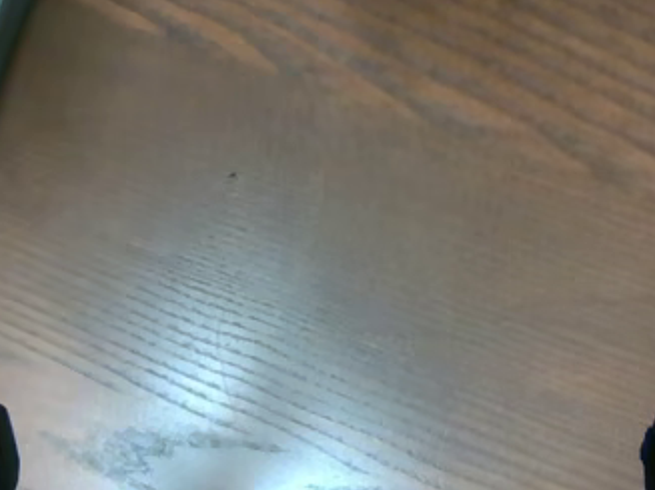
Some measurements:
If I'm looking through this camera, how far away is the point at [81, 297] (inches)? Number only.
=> 13.3
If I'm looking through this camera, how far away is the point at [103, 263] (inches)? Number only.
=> 13.1
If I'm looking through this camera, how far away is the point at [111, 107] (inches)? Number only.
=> 12.7
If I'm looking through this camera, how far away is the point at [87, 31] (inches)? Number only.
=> 12.5
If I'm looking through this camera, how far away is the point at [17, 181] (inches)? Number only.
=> 13.0
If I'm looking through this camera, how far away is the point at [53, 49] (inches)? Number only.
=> 12.6
